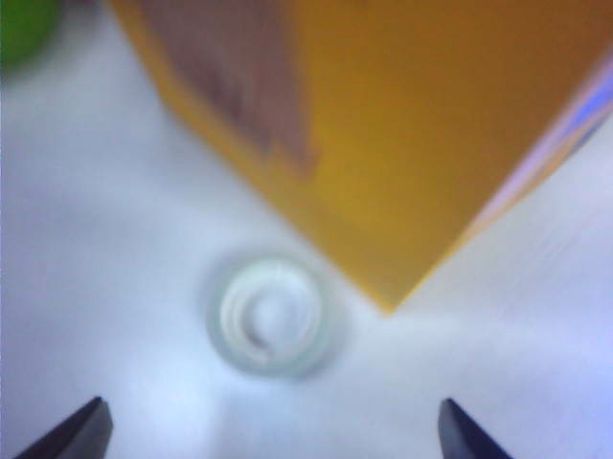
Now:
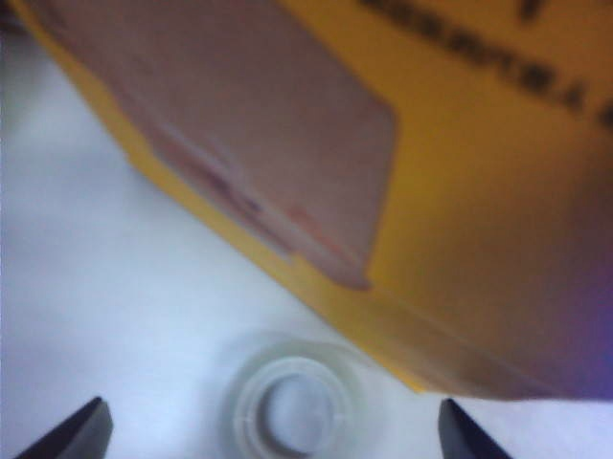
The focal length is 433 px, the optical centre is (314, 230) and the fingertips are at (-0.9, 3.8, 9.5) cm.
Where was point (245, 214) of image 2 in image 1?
[233, 112]
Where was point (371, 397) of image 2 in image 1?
[343, 314]
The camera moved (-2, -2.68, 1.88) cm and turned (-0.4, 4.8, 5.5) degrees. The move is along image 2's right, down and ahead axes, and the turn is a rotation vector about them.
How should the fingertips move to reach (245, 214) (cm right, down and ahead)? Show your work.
Same point in image 1: (233, 112)
Lens distortion: small
Without the rotation = (233, 112) rotated by (0.4, -4.8, -5.5) degrees = (183, 117)
Shift in y = 117 − 214 = -97 px
Pixels from centre = 117 − 230 = -113 px
Depth = (focal length × move down − pixels from centre × move ahead) ÷ shift = (433 × (-2.68) − (-113) × 1.88) ÷ (-97) = (-1160.44 − (-212.44)) ÷ (-97) = -948 ÷ (-97) = 9.8 cm
Right of the camera = (x − centre x) × depth ÷ focal length = (245 − 314) × 9.8 ÷ 433 = -1.6 cm
Down from the camera = (y − centre y) × depth ÷ focal length = (214 − 230) × 9.8 ÷ 433 = -0.4 cm
Offset = (right, down, depth) − fingertips = (-1.6, -0.4, 9.8) − (-0.9, 3.8, 9.5) = (-0.7, -4.2, 0.3) cm
Is that point where the fingertips would close? no
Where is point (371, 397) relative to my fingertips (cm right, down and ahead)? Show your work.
Same point in image 1: (343, 314)
Lens distortion: small
Without the rotation = (343, 314) rotated by (0.4, -4.8, -5.5) degrees = (314, 309)
Shift in y = 309 − 397 = -88 px
Pixels from centre = 309 − 230 = 79 px
Depth = (focal length × move down − pixels from centre × move ahead) ÷ shift = (433 × (-2.68) − 79 × 1.88) ÷ (-88) = (-1160.44 − 148.52) ÷ (-88) = -1308.96 ÷ (-88) = 14.9 cm
Right of the camera = (x − centre x) × depth ÷ focal length = (371 − 314) × 14.9 ÷ 433 = 2.0 cm
Down from the camera = (y − centre y) × depth ÷ focal length = (397 − 230) × 14.9 ÷ 433 = 5.7 cm
Offset = (right, down, depth) − fingertips = (2.0, 5.7, 14.9) − (-0.9, 3.8, 9.5) = (2.9, 1.9, 5.4) cm
Is that point where the fingertips would close? no
